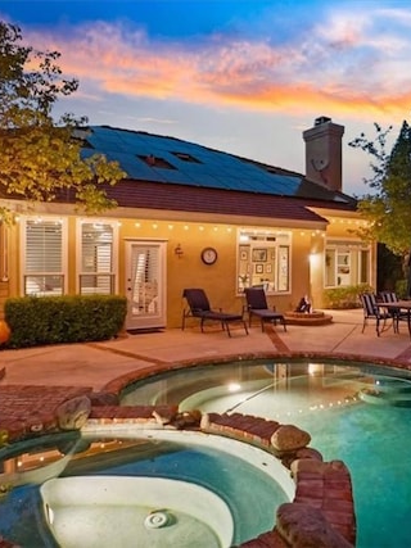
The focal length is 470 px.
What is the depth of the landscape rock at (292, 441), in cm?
466.4
